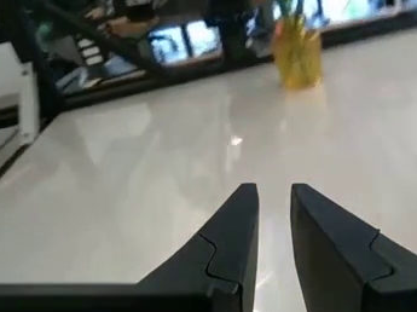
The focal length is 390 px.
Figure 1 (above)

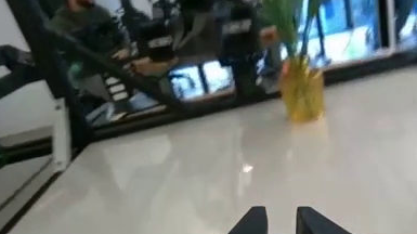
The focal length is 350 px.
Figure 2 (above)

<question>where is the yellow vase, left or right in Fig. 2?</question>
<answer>Right.</answer>
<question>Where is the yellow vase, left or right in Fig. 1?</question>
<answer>Right.</answer>
